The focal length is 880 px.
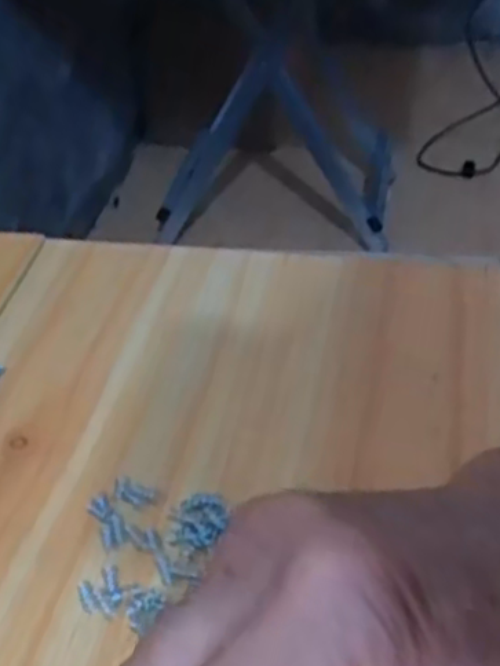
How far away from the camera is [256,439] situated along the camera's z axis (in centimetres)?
35.3

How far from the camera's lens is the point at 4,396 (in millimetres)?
370

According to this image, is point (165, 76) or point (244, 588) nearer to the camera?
point (244, 588)

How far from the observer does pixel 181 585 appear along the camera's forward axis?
293 millimetres

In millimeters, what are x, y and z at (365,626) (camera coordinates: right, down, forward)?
(22, 56, 168)

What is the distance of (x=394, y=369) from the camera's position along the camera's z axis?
0.384m

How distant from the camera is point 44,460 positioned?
0.340 m

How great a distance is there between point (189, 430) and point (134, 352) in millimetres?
59

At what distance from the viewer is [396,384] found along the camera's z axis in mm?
376

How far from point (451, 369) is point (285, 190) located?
3.996 feet

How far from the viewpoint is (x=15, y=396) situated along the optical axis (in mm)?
372

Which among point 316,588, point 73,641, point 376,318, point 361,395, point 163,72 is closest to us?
point 316,588

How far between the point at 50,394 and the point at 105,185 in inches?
48.42

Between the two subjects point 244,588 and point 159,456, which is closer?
point 244,588

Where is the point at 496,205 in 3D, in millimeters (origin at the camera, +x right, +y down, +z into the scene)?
(411, -211, 1567)

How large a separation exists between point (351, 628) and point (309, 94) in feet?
4.111

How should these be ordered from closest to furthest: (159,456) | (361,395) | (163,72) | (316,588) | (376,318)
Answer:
1. (316,588)
2. (159,456)
3. (361,395)
4. (376,318)
5. (163,72)

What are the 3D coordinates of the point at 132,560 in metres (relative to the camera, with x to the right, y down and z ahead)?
(-0.041, 0.080, 0.301)

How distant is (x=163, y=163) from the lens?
5.626ft

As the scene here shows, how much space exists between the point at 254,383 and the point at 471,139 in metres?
1.366

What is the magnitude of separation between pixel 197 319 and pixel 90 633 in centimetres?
17.5

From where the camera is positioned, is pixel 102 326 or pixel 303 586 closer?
pixel 303 586

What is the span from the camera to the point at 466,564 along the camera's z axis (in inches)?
7.39
